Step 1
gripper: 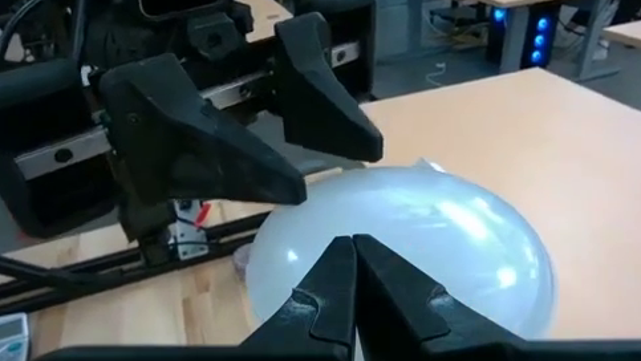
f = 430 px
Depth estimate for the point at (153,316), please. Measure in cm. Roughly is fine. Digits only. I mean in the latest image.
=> 68
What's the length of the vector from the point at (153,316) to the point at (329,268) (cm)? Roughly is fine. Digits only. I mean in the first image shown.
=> 68
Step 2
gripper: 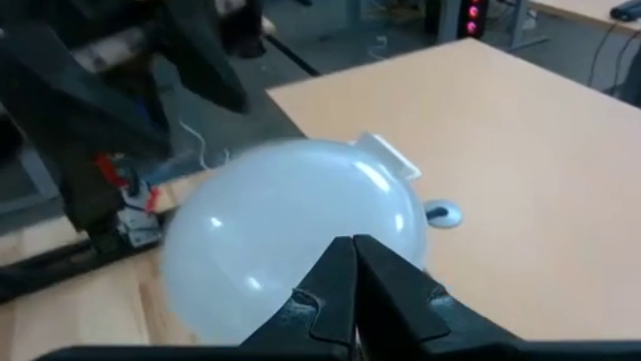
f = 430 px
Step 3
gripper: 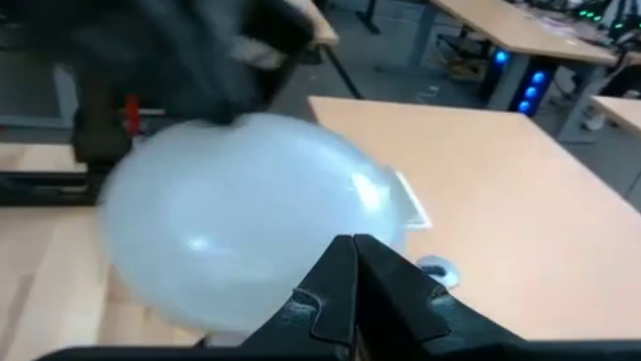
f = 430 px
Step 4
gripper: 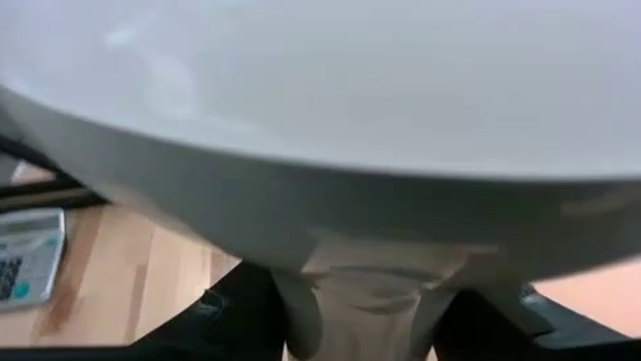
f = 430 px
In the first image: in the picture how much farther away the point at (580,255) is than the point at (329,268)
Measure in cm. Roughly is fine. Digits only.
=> 61
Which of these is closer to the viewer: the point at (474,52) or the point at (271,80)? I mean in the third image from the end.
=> point at (474,52)
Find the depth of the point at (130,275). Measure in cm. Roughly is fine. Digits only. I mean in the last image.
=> 62
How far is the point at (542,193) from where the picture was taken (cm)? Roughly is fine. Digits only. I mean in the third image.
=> 93
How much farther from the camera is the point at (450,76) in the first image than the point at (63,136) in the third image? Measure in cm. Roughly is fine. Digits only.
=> 114
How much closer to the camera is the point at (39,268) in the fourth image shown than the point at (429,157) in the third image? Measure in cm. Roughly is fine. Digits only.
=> 37
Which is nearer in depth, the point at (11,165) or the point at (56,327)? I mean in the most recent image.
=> point at (56,327)
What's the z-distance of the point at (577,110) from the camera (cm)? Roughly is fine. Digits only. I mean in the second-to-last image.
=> 292
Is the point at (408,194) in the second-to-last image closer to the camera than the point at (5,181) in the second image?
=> Yes.
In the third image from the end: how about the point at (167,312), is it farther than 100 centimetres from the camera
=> No.
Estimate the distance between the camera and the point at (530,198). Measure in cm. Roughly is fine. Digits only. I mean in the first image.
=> 83
